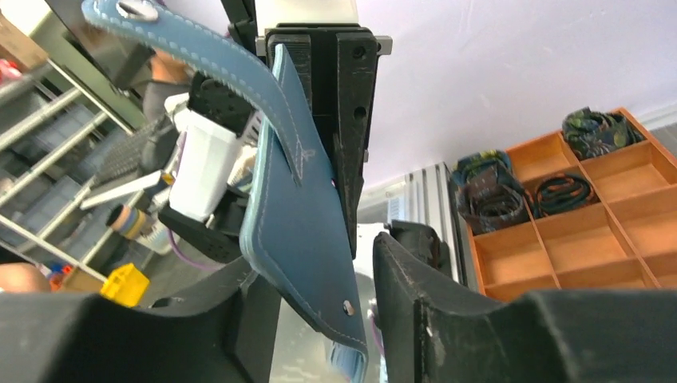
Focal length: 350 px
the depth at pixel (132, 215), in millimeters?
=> 3334
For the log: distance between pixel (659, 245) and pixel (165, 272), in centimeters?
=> 343
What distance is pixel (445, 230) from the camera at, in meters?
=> 0.61
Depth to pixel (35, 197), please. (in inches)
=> 124
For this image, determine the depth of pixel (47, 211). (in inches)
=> 123
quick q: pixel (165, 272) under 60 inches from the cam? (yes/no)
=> No
